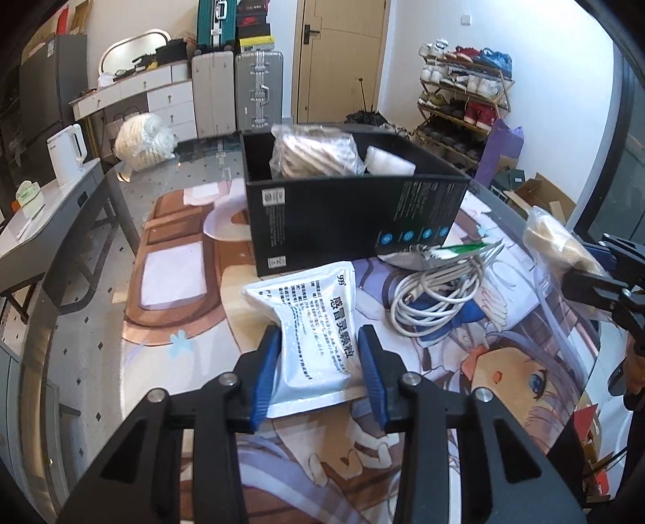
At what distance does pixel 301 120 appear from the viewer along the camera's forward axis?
2.141 meters

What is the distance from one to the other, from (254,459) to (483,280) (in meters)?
0.225

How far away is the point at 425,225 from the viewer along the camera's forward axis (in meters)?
0.191

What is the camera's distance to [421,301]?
0.162 m

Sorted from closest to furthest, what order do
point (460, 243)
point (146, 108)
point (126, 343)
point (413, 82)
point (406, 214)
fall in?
point (126, 343), point (406, 214), point (460, 243), point (146, 108), point (413, 82)

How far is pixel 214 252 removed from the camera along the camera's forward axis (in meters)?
0.192

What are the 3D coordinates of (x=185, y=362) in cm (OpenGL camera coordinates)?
(-8.1, -5.7, -12.4)

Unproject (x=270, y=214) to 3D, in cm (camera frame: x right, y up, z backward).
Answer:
(-3.0, 3.2, -14.1)

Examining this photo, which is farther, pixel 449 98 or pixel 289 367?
pixel 449 98

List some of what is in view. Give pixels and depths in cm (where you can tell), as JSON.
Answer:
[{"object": "white medicine pouch", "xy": [311, 318], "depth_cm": 12.6}, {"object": "white plastic packet", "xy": [389, 161], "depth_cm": 18.0}, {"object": "coiled white cable", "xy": [435, 294]}, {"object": "shoe rack", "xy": [463, 100], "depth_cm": 119.2}, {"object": "white kettle", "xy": [68, 150]}, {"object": "black box", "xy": [342, 225], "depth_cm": 16.4}]

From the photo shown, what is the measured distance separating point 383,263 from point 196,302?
5.78 inches

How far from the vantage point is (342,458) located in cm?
9.6

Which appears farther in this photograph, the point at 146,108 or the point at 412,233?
the point at 146,108

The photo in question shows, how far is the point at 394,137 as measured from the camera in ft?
0.803

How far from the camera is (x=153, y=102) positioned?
1148mm

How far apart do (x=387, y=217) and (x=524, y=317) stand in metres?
0.158

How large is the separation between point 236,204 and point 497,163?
1446 mm

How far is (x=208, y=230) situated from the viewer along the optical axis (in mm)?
211
